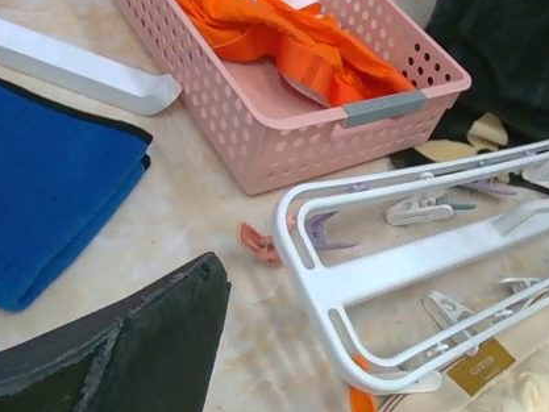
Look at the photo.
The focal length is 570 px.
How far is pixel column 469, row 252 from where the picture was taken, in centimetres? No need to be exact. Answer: 37 cm
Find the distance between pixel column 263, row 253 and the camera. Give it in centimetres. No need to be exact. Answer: 40 cm
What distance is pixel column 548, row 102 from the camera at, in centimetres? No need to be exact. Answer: 50 cm
